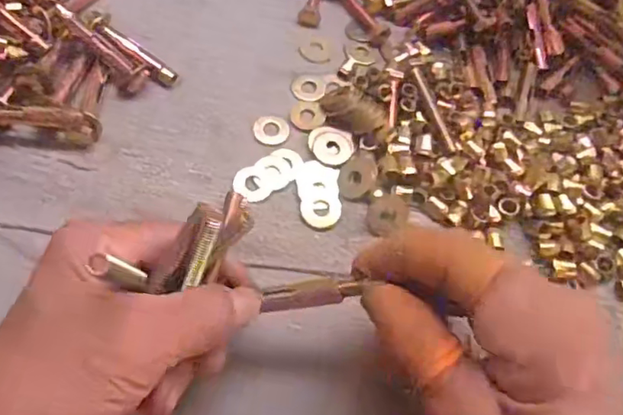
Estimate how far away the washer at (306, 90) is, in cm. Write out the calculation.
Edges: (290, 88), (326, 88)
Real size: about 2.1 cm
Apparent size = 326 - 290 = 36 px
Focal length: about 560 px
Depth = focal length * real size / apparent size = 560 * 2.1 / 36 = 32.7 cm
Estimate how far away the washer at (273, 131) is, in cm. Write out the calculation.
Edges: (252, 130), (290, 130)
Real size: about 2.2 cm
Apparent size = 290 - 252 = 38 px
Depth = focal length * real size / apparent size = 560 * 2.2 / 38 = 32.4 cm
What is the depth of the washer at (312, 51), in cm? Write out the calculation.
Edges: (298, 51), (331, 51)
Real size: about 2.1 cm
Apparent size = 331 - 298 = 33 px
Depth = focal length * real size / apparent size = 560 * 2.1 / 33 = 35.6 cm
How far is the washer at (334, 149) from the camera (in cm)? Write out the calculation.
Edges: (309, 147), (354, 147)
Real size: about 2.5 cm
Apparent size = 354 - 309 = 45 px
Depth = focal length * real size / apparent size = 560 * 2.5 / 45 = 31.1 cm
